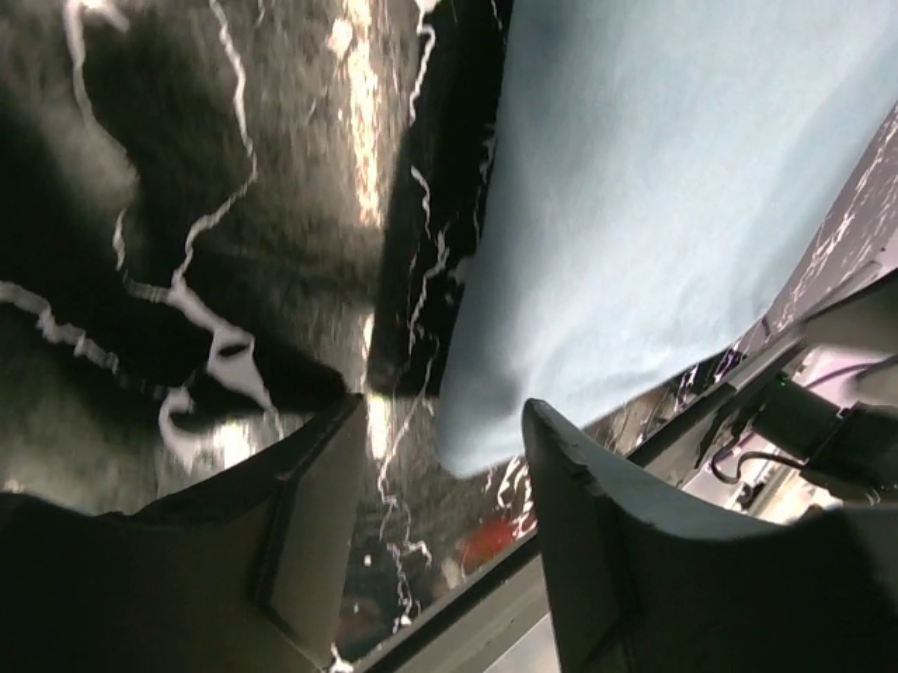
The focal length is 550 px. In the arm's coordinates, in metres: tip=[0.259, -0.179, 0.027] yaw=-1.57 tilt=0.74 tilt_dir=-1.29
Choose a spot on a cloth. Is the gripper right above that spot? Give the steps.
Cloth: pixel (681, 139)
Where the gripper would land: (400, 375)
Offset right in the image ~ 0.079 m
Offset up in the image ~ 0.060 m
Image right, in the arm's axes = (cos(yaw), sin(yaw)) = (cos(-1.57), sin(-1.57)) = (0.001, -1.000)
Image up, in the arm's axes = (-sin(yaw), cos(yaw)) = (1.000, 0.001)
Move = offset right * image right + offset up * image up = 0.079 * (0.001, -1.000) + 0.060 * (1.000, 0.001) = (0.060, -0.079) m
New position = tip + move = (0.259, -0.179) + (0.060, -0.079) = (0.319, -0.258) m
Distance to move = sqrt(0.060**2 + (-0.079)**2) = 0.099 m
Lined up (within 0.02 m)? 0.099 >= 0.02, so no
